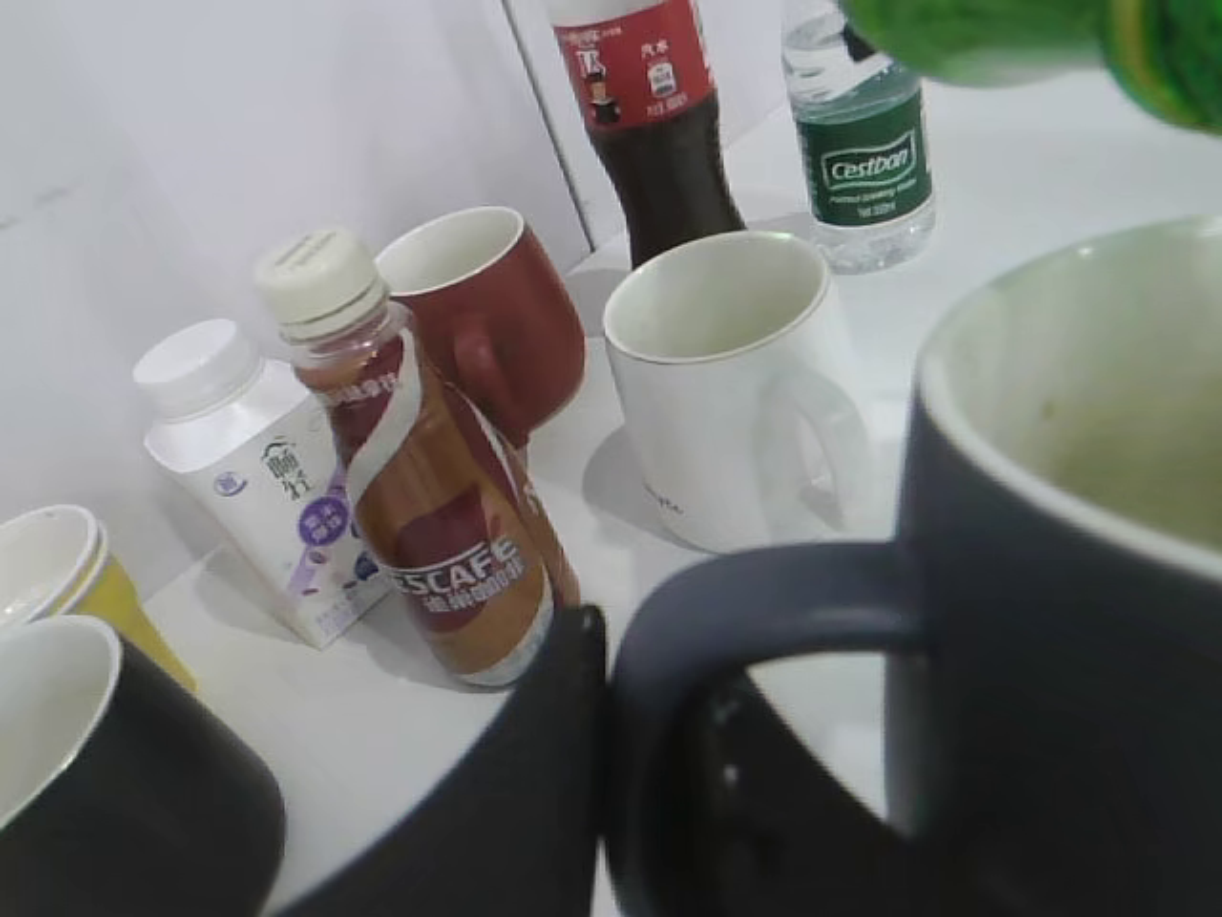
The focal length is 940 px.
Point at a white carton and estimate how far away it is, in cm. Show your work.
Pixel: (251, 476)
Edge pixels: (164, 340), (373, 606)
Size in the image = √((373 − 164)² + (606 − 340)²) = 338 px
Real size ≈ 12.7 cm
Distance from the camera = focal length × real size ÷ size in the image = 940 × 12.7 ÷ 338 = 35.3 cm
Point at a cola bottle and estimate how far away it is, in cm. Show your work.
Pixel: (652, 115)
Edge pixels: (589, 135), (716, 93)
Size in the image = √((716 − 589)² + (135 − 93)²) = 134 px
Real size ≈ 5.8 cm
Distance from the camera = focal length × real size ÷ size in the image = 940 × 5.8 ÷ 134 = 40.7 cm
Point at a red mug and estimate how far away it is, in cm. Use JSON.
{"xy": [489, 314], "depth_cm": 40.6}
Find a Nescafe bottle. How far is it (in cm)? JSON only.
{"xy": [428, 497], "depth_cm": 28.2}
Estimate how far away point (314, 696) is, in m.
0.352
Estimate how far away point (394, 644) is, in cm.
36.1
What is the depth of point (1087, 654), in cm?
7.2
